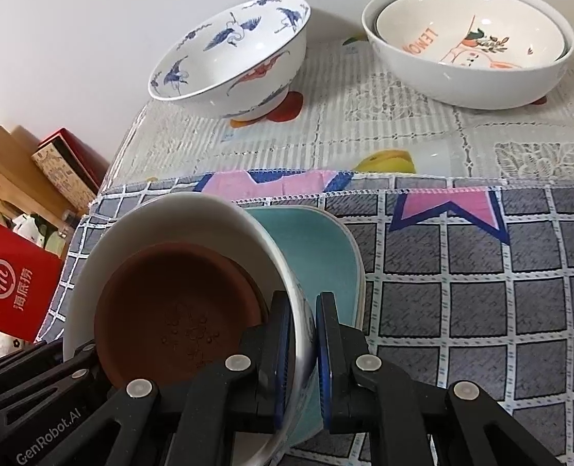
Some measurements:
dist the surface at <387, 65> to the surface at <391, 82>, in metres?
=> 0.05 metres
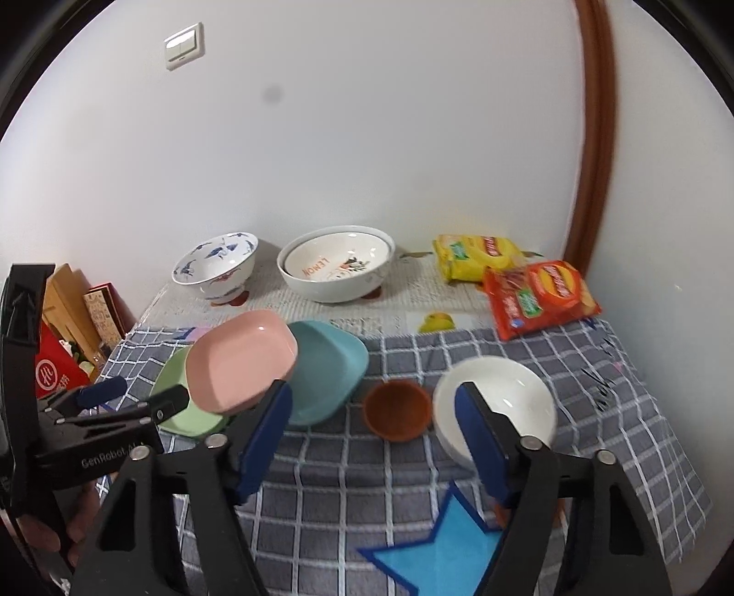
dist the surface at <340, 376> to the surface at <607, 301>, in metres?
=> 0.58 metres
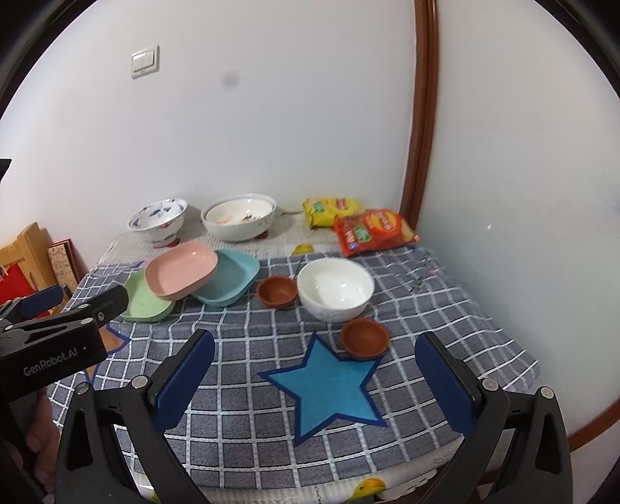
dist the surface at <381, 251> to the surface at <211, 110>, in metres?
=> 0.58 metres
